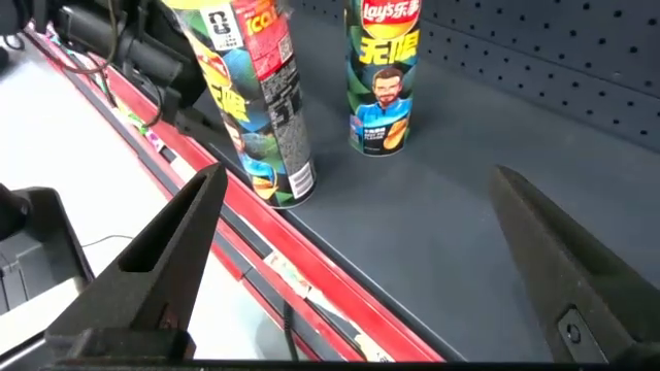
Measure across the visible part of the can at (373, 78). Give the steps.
Actual size ~ 5.4 cm
Endpoints: (348, 78), (413, 78)
Size in pixels = 413 - 348 = 65 px
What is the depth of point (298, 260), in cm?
31.2
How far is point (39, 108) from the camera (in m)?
2.00
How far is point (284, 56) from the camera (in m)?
0.21
